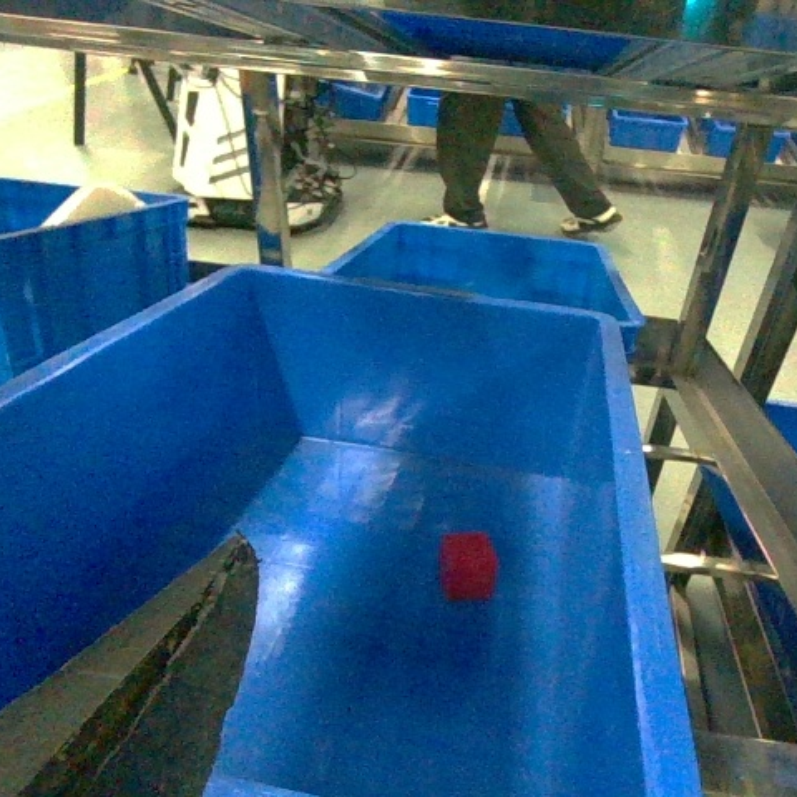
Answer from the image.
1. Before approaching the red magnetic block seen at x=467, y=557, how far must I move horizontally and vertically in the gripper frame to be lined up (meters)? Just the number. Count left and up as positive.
(+0.020, -0.266)
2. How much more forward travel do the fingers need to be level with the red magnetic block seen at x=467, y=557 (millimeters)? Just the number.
292
